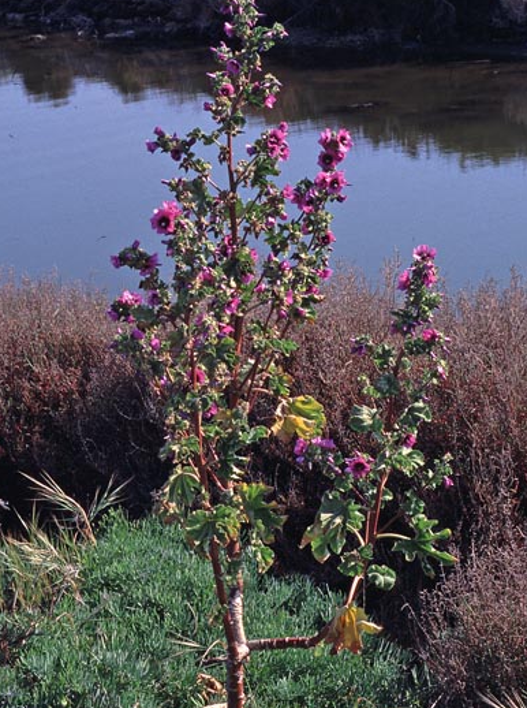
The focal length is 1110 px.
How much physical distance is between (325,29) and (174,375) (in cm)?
1535

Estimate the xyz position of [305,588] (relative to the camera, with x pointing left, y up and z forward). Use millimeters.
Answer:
(-136, -762, 3591)

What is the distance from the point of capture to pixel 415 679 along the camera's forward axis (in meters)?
3.05

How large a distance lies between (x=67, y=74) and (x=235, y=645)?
51.2 feet

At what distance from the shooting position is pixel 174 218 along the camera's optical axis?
247cm

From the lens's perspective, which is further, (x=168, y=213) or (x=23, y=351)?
(x=23, y=351)

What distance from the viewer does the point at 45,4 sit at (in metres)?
23.4

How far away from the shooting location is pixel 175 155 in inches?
103

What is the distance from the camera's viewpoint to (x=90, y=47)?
1940 centimetres

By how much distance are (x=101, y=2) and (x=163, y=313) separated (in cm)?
2058

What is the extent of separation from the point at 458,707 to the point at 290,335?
2.09 meters

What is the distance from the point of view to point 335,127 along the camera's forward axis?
11.2 metres

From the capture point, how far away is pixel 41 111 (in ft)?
48.0

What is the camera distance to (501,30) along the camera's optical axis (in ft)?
50.3

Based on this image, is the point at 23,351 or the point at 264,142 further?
the point at 23,351

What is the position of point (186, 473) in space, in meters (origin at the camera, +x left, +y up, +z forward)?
(0.17, -0.26, 2.41)

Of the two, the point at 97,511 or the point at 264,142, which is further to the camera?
the point at 97,511

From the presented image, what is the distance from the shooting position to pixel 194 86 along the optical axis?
14815 mm

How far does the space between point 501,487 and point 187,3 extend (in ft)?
56.7

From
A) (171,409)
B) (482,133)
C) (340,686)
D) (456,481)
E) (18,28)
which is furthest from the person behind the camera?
(18,28)

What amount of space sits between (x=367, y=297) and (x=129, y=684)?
254 centimetres

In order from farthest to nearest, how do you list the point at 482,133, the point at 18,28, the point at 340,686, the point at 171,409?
the point at 18,28 > the point at 482,133 > the point at 340,686 > the point at 171,409

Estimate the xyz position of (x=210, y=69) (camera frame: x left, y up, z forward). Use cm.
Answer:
(74, 402, 1577)
